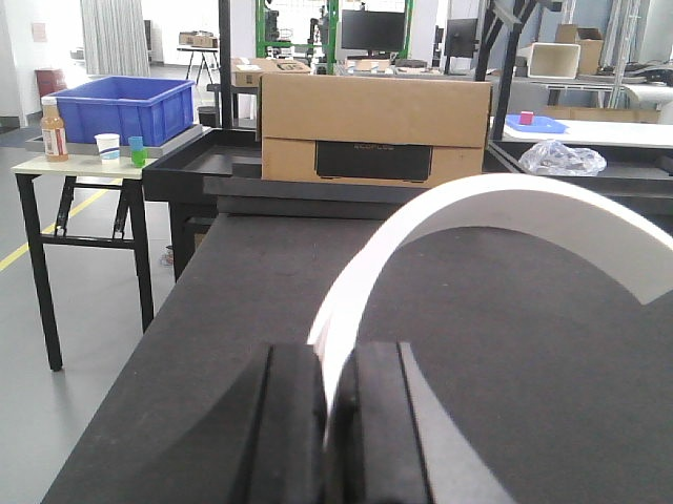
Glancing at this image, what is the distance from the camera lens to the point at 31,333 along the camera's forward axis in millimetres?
2034

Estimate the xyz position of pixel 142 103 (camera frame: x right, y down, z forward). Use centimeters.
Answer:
(-56.2, -39.2, 163.8)

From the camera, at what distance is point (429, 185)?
1.089 metres

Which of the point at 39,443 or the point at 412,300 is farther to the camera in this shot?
the point at 39,443

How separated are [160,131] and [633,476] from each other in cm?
157.5

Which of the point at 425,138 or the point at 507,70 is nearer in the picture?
the point at 425,138

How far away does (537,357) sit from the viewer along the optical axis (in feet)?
2.188

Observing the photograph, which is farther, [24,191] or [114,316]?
[114,316]

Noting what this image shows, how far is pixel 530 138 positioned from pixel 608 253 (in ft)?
7.270

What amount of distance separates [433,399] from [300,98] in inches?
40.04

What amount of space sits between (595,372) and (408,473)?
0.674 metres

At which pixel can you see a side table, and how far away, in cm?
[63,166], 156.9 cm

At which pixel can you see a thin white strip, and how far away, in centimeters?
[473,206], 17.3 centimeters

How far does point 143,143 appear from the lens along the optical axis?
66.07 inches

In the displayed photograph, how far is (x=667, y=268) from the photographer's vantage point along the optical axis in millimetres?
175

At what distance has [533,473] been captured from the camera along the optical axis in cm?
49.1

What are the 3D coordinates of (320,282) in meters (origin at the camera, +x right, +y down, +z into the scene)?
(-0.004, 0.088, 0.842)

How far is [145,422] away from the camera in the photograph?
547 mm

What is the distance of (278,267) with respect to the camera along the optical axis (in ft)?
2.922
